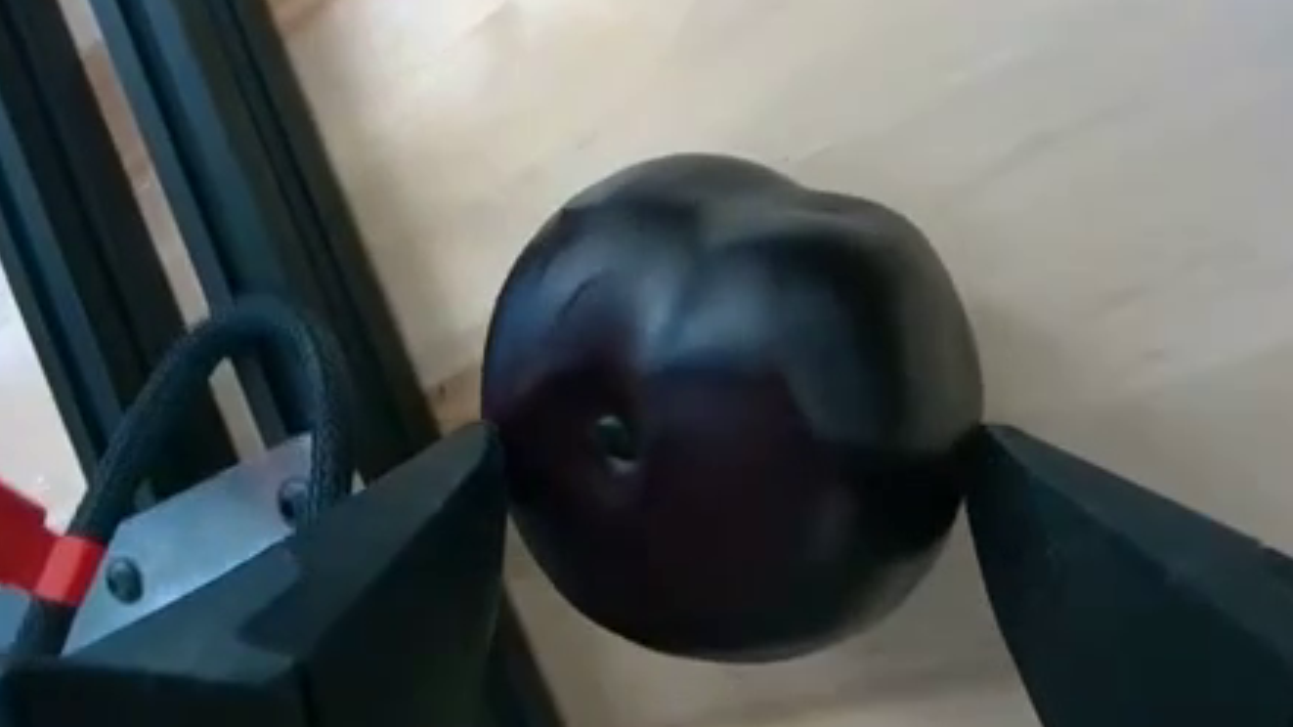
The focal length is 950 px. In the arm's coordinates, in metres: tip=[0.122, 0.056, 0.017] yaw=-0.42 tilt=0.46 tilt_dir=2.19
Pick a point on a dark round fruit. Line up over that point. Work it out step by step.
Dark round fruit: pixel (731, 447)
Where the gripper would land: (744, 464)
Gap right in the picture ≈ 0.005 m
Gap up in the picture ≈ 0.007 m
Picture right, in the arm's axes = (cos(yaw), sin(yaw)) = (cos(-0.42), sin(-0.42)) = (0.913, -0.408)
Picture up, in the arm's axes = (-sin(yaw), cos(yaw)) = (0.408, 0.913)
Move = gap right · picture right + gap up · picture up = 0.005 · (0.913, -0.408) + 0.007 · (0.408, 0.913) = (0.007, 0.004) m
New position = tip + move = (0.122, 0.056) + (0.007, 0.004) = (0.129, 0.060) m
Length of the move = √(0.007² + 0.004²) = 0.008 m
Lined up before the move (within 0.02 m)? 0.008 < 0.02, so yes
